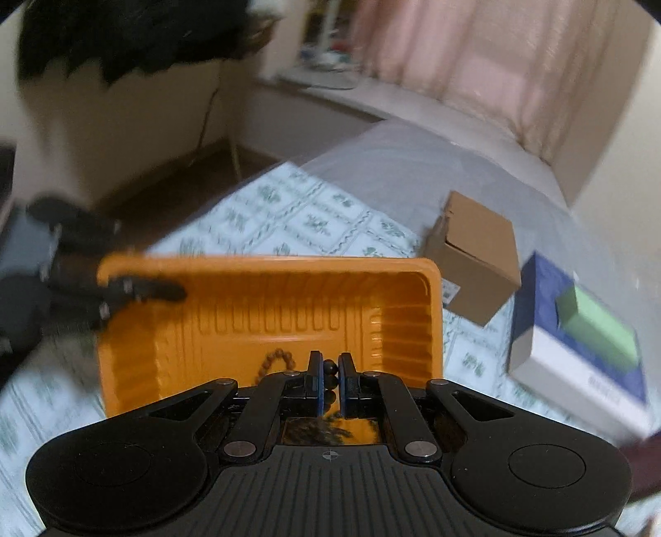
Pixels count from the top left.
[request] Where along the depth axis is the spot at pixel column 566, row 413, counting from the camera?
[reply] Roughly 33.3 cm
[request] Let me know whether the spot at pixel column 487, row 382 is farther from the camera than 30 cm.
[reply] Yes
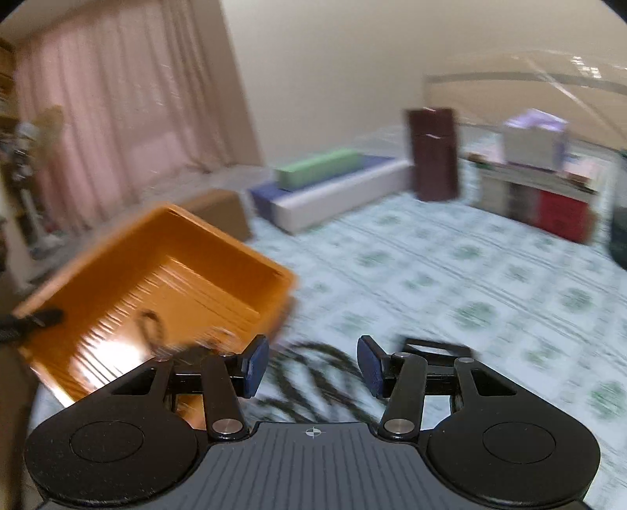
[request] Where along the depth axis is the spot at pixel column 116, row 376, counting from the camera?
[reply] Roughly 23.7 cm
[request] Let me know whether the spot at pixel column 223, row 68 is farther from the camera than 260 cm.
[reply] No
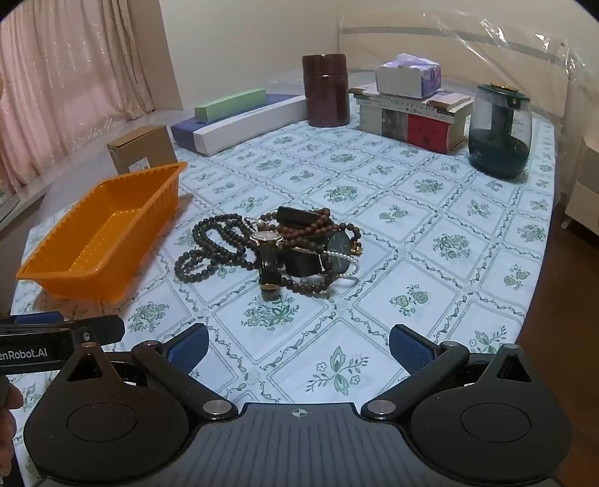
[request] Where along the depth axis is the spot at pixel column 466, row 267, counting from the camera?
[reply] Roughly 25.9 cm
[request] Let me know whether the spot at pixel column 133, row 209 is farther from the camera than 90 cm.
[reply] No
